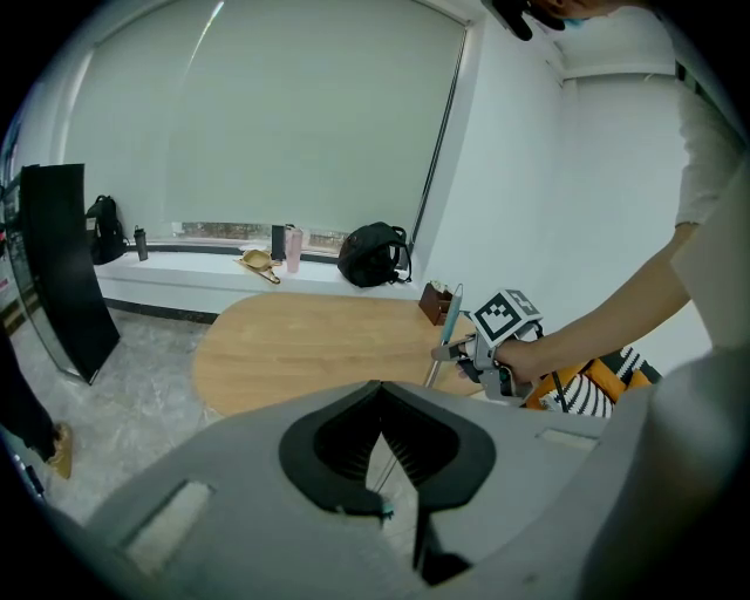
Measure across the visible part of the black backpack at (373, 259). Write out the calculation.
Actual span ≈ 33.6 cm
Edges: (369, 225), (377, 285)
Span in the image = √((377 − 369)² + (285 − 225)²) = 61 px
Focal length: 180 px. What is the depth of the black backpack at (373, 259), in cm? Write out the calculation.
Depth = focal length × actual span / span in the image = 180 × 33.6 / 61 = 99.1 cm
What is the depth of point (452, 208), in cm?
92.4
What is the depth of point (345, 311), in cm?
63.4
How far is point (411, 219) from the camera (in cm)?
114.0
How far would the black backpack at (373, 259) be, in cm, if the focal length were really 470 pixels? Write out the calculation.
Depth = focal length × actual span / span in the image = 470 × 33.6 / 61 = 258.9 cm
